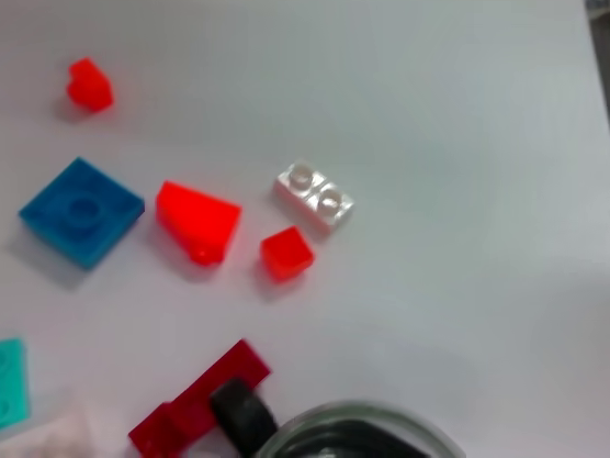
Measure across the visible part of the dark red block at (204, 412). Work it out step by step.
True size ≈ 1.5 cm
Edge pixels: (187, 390), (216, 426)
Size in the image = √((216 − 187)² + (426 − 390)²) = 46 px
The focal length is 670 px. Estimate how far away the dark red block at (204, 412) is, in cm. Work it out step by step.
Distance = focal length × true size / size in the image = 670 × 1.5 / 46 = 21.8 cm
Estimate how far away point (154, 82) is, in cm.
29.4
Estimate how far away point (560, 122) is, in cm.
32.1
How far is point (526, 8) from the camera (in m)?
0.35
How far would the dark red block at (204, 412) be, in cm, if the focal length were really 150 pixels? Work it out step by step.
Distance = focal length × true size / size in the image = 150 × 1.5 / 46 = 4.9 cm
